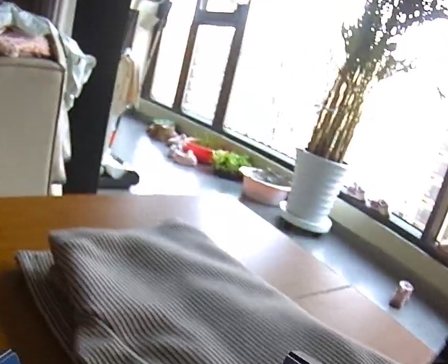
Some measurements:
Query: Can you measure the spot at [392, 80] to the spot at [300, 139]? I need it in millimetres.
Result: 843 mm.
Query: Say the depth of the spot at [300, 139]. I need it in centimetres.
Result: 277.9 cm.
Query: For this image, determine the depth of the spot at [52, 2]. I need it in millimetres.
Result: 1262 mm.
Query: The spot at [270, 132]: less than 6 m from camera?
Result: Yes.
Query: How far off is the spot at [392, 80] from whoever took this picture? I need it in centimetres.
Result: 210.7 cm.
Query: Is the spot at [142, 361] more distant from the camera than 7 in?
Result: Yes.
